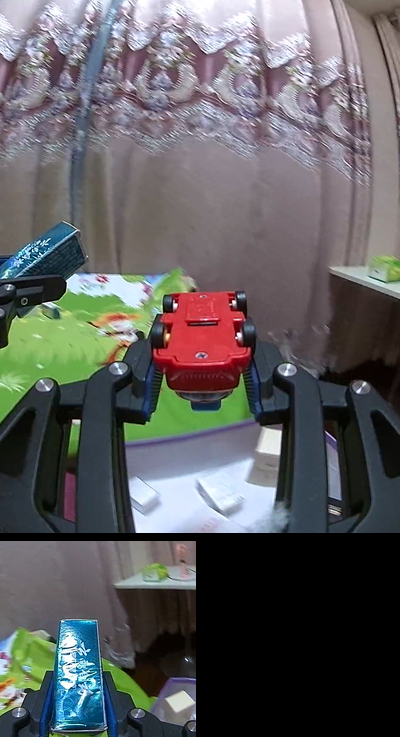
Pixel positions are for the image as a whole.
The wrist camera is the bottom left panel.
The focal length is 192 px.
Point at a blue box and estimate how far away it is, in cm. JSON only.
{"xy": [78, 678], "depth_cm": 9.6}
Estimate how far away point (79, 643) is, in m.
0.110
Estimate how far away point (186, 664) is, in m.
1.245
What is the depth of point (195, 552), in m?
1.153
